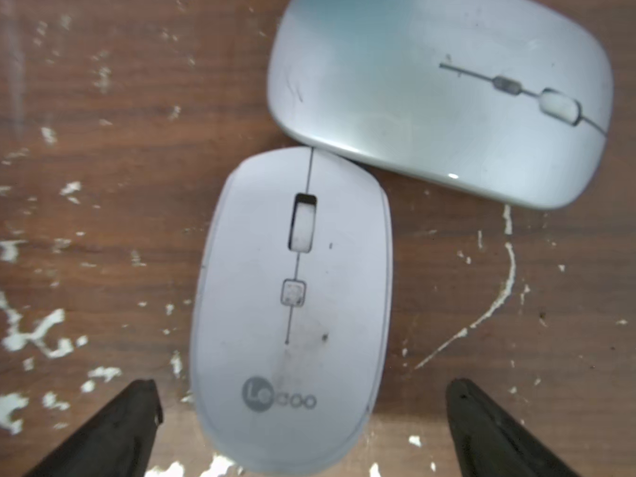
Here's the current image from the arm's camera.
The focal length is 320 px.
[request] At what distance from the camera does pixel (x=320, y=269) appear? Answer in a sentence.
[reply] I'd say 9.3 cm.
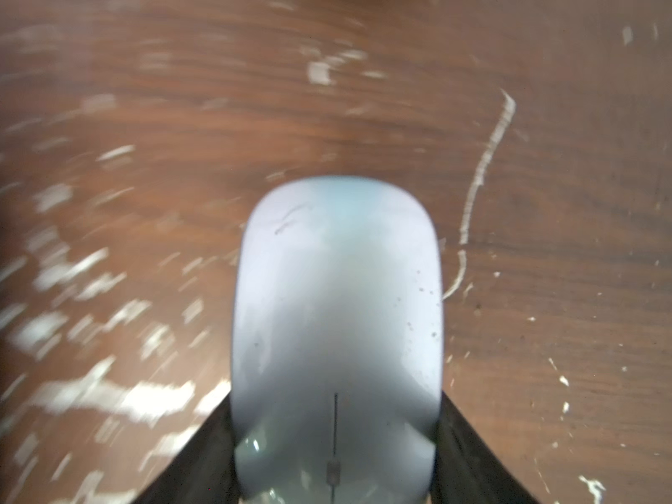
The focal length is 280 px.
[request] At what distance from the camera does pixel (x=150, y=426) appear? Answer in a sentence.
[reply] I'd say 12.5 cm.
